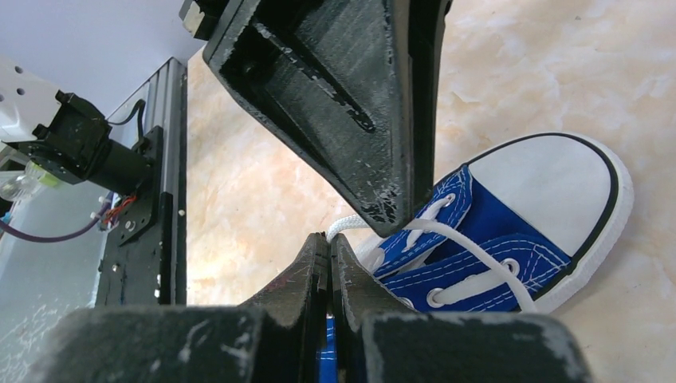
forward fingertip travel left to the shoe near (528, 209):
1.6 centimeters.
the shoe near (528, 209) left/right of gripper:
Right.
